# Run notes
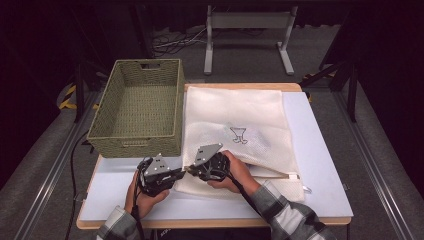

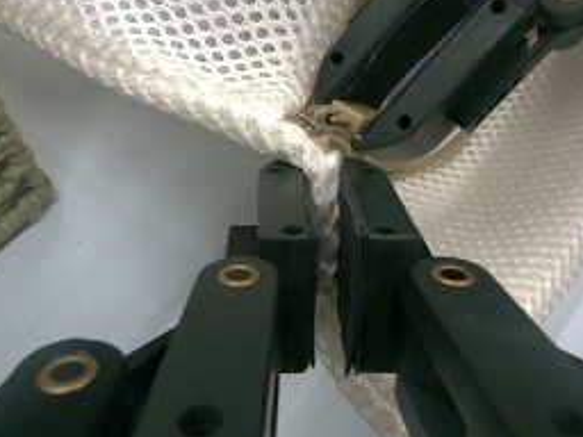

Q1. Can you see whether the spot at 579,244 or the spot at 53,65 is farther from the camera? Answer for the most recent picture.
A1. the spot at 53,65

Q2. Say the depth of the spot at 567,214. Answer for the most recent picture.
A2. around 13.2 cm

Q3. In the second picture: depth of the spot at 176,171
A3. around 16.6 cm

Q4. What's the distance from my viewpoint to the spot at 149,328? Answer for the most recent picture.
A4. around 13.7 cm

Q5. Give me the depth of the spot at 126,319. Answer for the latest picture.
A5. around 13.7 cm

